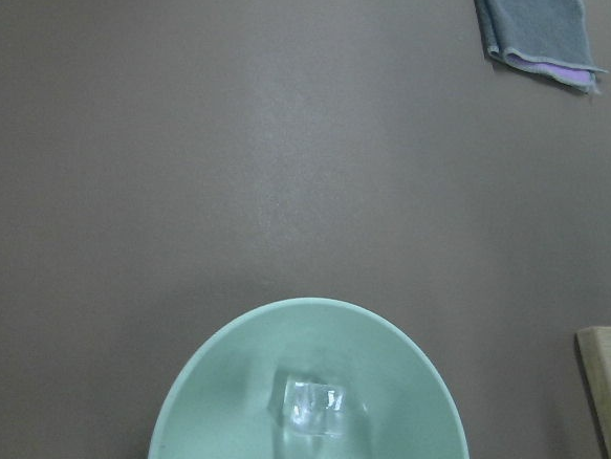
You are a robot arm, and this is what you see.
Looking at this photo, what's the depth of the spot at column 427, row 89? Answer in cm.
38.2 centimetres.
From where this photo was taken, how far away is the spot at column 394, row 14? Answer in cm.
40.5 centimetres.
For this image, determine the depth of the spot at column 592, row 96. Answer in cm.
45.7 centimetres.
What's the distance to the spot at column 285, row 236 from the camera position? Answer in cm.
29.0 centimetres.
